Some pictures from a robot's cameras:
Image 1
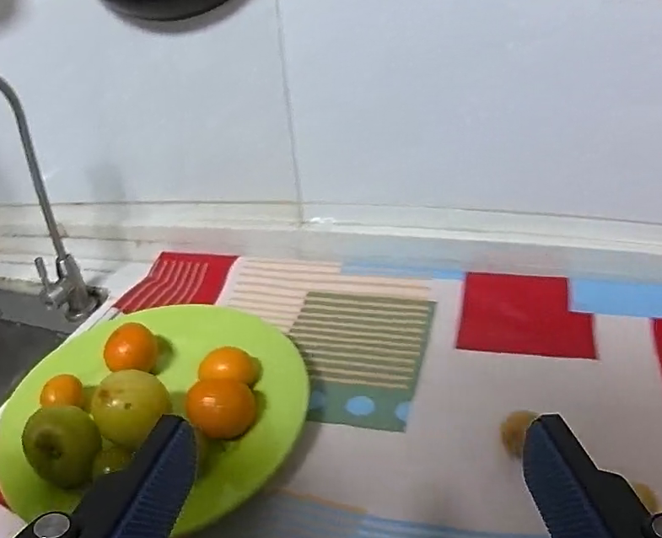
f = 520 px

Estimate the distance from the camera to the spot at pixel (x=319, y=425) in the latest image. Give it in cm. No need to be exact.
31 cm from the camera.

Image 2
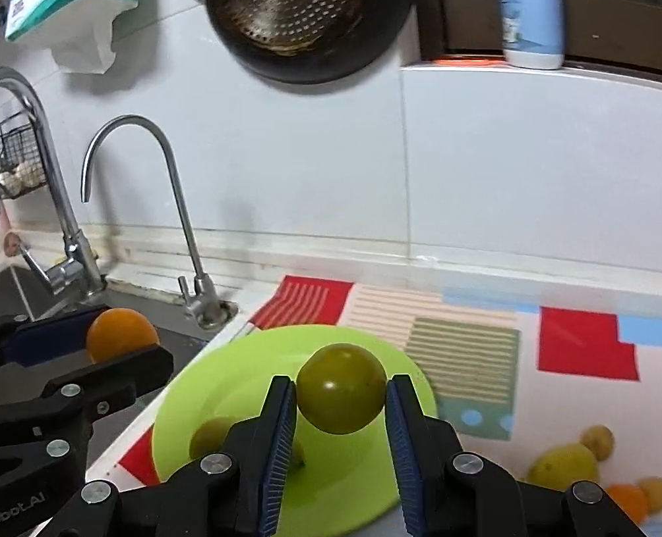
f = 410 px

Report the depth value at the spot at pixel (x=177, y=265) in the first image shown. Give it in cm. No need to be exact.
It's roughly 49 cm from the lens.

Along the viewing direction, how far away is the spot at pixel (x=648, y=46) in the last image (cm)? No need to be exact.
The spot at pixel (x=648, y=46) in the last image sits about 28 cm away.

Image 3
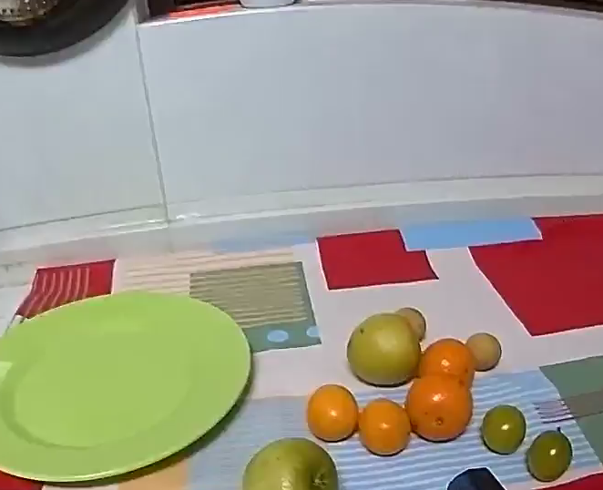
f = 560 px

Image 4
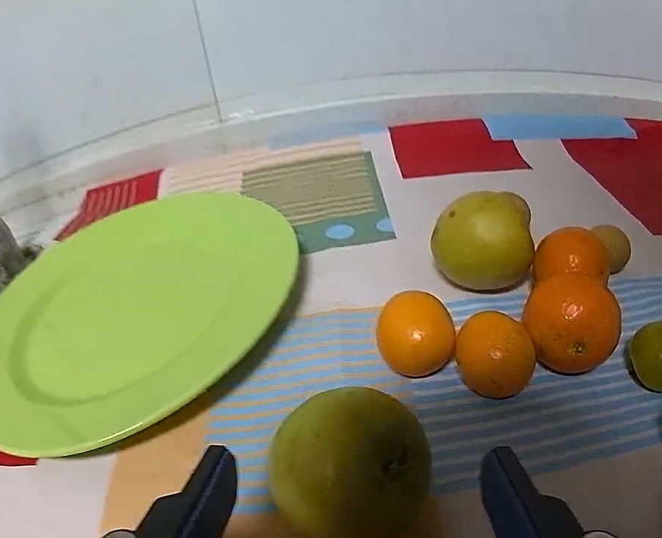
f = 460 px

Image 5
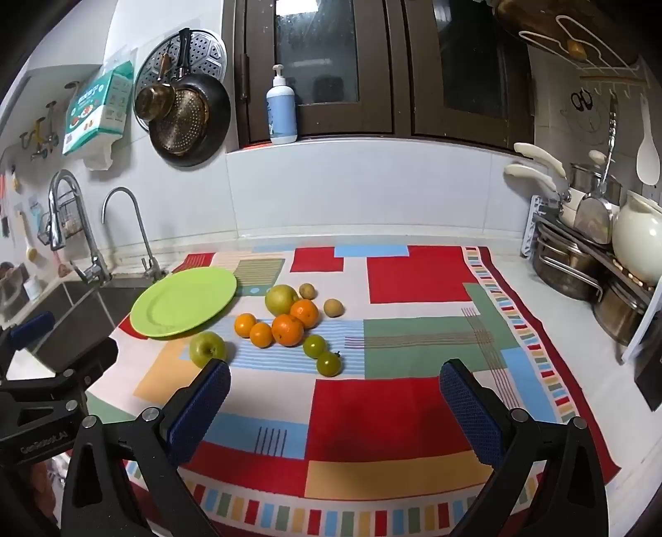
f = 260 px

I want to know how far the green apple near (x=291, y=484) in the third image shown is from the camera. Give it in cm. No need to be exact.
About 25 cm.

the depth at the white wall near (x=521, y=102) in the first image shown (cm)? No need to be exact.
It's 36 cm away.

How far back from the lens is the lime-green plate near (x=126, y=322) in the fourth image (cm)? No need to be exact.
24 cm or so.

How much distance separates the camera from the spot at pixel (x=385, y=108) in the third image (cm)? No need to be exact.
Around 56 cm.

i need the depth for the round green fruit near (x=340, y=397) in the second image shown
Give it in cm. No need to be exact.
12 cm, roughly.

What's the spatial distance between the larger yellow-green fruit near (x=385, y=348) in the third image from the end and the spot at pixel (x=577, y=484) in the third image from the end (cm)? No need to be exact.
They're about 15 cm apart.

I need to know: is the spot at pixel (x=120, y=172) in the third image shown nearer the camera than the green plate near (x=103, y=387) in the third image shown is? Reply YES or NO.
NO

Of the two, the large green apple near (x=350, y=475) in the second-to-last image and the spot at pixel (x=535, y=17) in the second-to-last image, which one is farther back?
That's the spot at pixel (x=535, y=17) in the second-to-last image.

